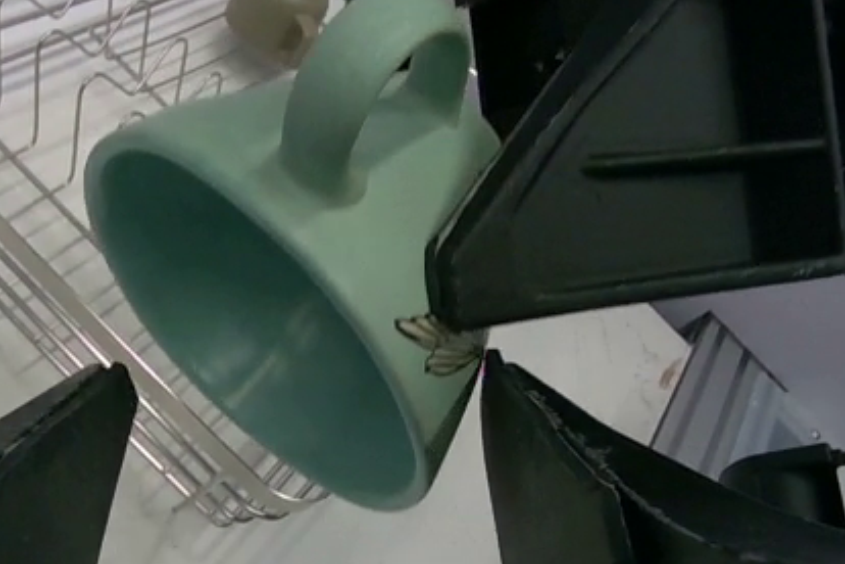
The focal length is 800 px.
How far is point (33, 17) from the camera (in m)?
0.526
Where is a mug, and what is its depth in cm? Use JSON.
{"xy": [286, 287], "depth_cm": 18.2}
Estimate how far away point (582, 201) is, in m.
0.134
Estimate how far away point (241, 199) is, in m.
0.113
